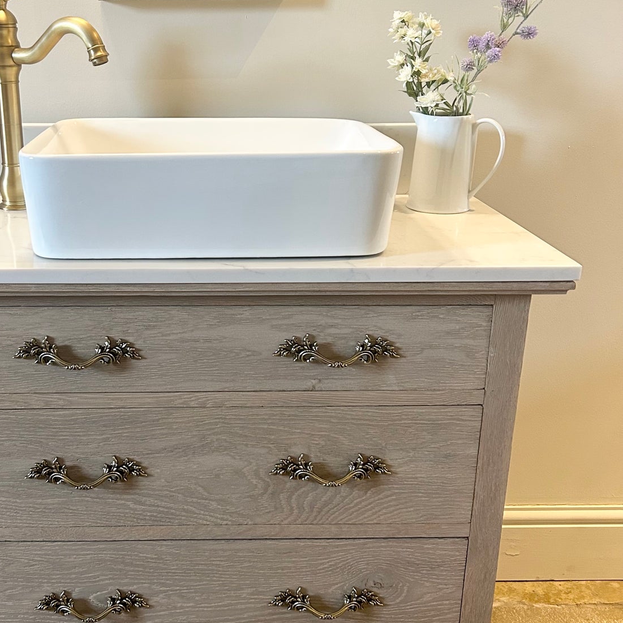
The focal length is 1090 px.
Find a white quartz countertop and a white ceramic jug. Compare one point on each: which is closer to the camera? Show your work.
White quartz countertop: at (13, 261), depth ≈ 131.6 cm
White ceramic jug: at (446, 162), depth ≈ 150.9 cm
Compare the depths: 131.6 < 150.9
Closer to the camera: white quartz countertop
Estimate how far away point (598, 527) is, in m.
1.88
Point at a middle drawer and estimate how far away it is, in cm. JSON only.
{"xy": [207, 468], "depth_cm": 138.9}
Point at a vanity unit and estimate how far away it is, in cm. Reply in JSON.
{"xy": [205, 447], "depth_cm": 137.9}
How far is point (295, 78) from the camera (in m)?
1.64
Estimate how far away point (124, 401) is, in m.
1.36
